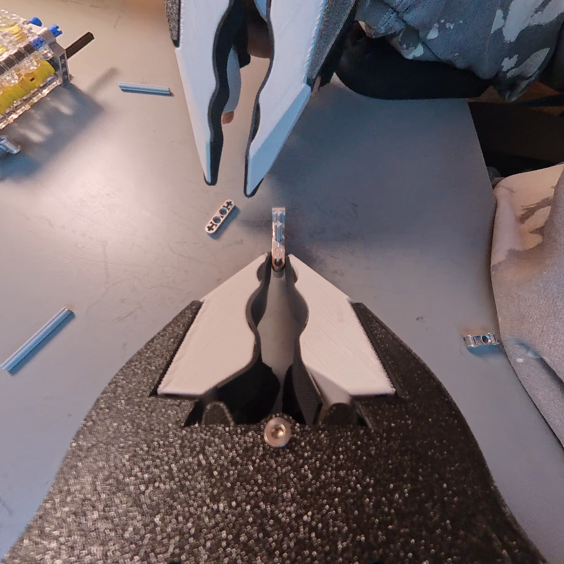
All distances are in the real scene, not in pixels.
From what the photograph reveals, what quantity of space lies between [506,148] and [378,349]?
1.247 feet

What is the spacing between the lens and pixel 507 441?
0.148 meters

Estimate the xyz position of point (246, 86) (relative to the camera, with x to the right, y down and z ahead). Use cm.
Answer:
(-3.3, -17.9, 21.7)

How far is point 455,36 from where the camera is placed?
0.199m

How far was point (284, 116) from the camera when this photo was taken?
0.416 ft

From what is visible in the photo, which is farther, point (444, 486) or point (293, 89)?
point (293, 89)

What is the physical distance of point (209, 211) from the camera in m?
0.173

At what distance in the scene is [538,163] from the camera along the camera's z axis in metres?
0.303

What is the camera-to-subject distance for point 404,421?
0.058 metres

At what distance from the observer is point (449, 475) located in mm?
49

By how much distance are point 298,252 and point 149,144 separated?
14.4 centimetres

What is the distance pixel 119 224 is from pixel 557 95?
6.704 ft

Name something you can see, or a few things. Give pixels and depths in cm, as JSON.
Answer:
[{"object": "sleeve", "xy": [533, 274], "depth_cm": 15.1}, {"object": "grey table", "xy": [122, 244], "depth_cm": 15.7}]

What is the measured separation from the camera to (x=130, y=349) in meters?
0.138

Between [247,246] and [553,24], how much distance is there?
31.7 cm

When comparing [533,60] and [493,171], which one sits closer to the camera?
[533,60]

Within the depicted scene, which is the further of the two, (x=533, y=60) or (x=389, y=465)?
(x=533, y=60)

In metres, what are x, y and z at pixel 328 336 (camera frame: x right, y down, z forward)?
(0.016, 0.019, 0.082)
